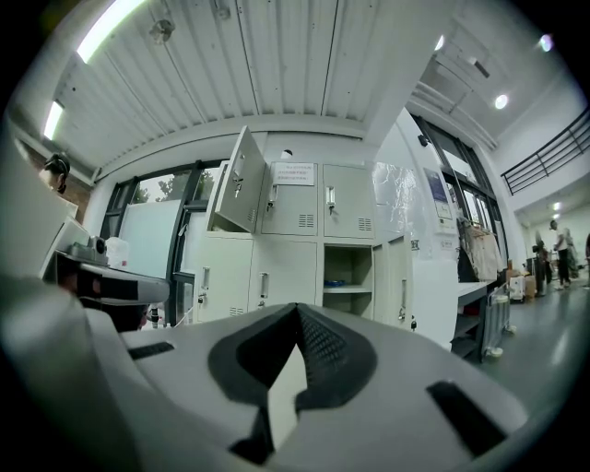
measured depth of the spot at pixel <260, 230>: 64.5 cm
the spot at pixel <321, 125> camera distance: 129.5 cm
closest between the spot at pixel <332, 115> and the spot at pixel <301, 199>: the spot at pixel <301, 199>
dist the spot at pixel <239, 295> to the spot at pixel <260, 230>: 31.6 cm
the spot at pixel <389, 219> camera depth: 72.9 cm
depth reading for the spot at pixel <359, 288>: 64.7 cm
the spot at pixel <239, 295> depth: 57.2 cm
